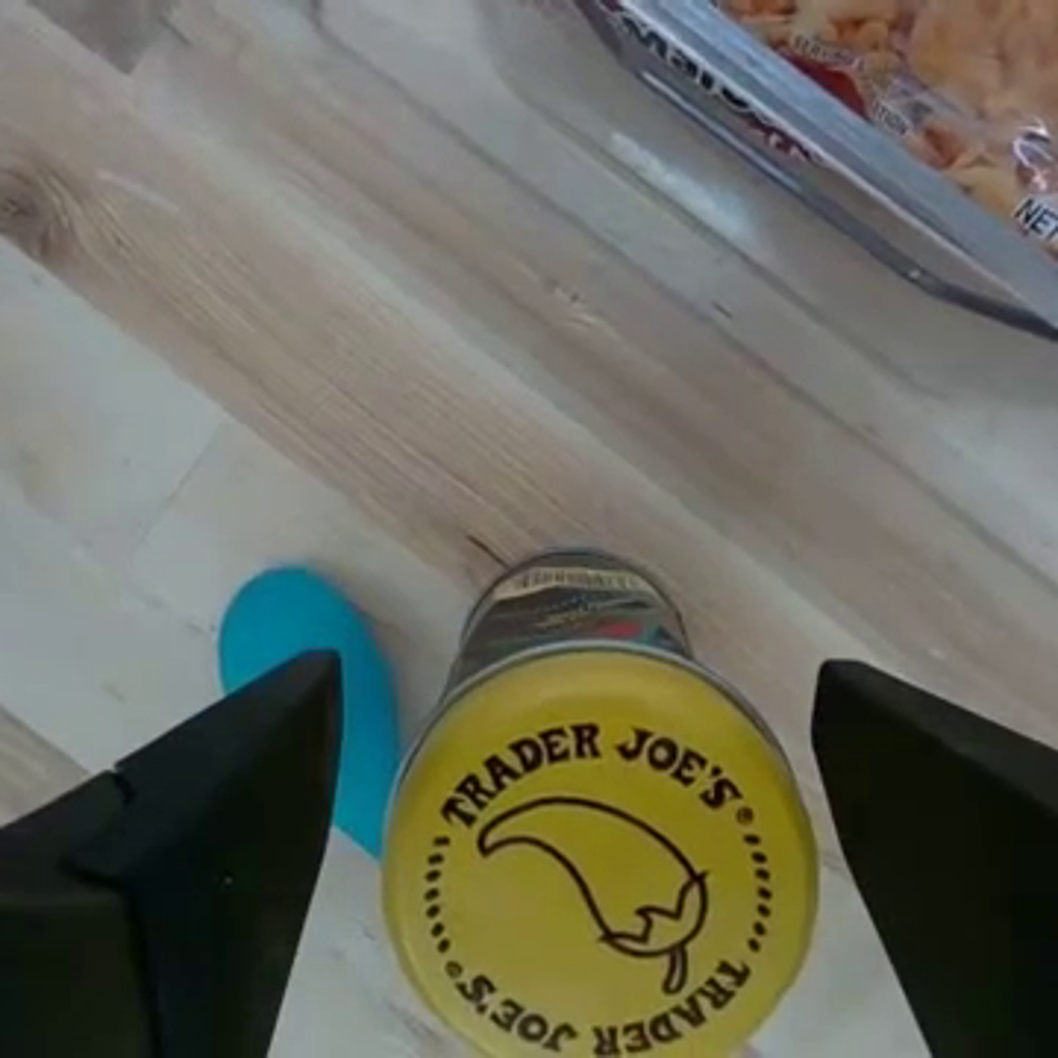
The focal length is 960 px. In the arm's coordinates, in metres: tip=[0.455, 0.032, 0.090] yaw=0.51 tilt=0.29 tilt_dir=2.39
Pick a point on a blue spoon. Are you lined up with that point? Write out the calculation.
Blue spoon: at (289, 621)
Spot straight below the gripper: (587, 697)
Error right in the picture ≈ -0.064 m
Error up in the picture ≈ -0.009 m, after correcting for the viewing angle (in raw pixels, the point is above the landing spot)
Picture right, in the arm's axes = (cos(yaw), sin(yaw)) = (cos(0.51), sin(0.51)) = (0.873, 0.488)
Picture up, in the arm's axes = (-sin(yaw), cos(yaw)) = (-0.488, 0.873)
Move = error right · picture right + error up · picture up = -0.064 · (0.873, 0.488) + (-0.009) · (-0.488, 0.873) = (-0.051, -0.039) m
Goal = tip + move = (0.455, 0.032) + (-0.051, -0.039) = (0.404, -0.007) m
Distance to move = √((-0.051)² + (-0.039)²) = 0.064 m
Lined up (within 0.02 m)? 0.064 ≥ 0.02, so no
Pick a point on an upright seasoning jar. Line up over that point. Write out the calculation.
Upright seasoning jar: at (601, 833)
Spot straight below the gripper: (587, 697)
Error right in the picture ≈ 0.001 m
Error up in the picture ≈ -0.010 m
Picture right, in the arm's axes = (cos(yaw), sin(yaw)) = (cos(0.51), sin(0.51)) = (0.873, 0.488)
Picture up, in the arm's axes = (-sin(yaw), cos(yaw)) = (-0.488, 0.873)
Move = error right · picture right + error up · picture up = 0.001 · (0.873, 0.488) + (-0.010) · (-0.488, 0.873) = (0.006, -0.008) m
Goal = tip + move = (0.455, 0.032) + (0.006, -0.008) = (0.461, 0.024) m
Distance to move = √(0.006² + (-0.008)²) = 0.010 m
Lined up before the move (within 0.02 m)? 0.010 < 0.02, so yes
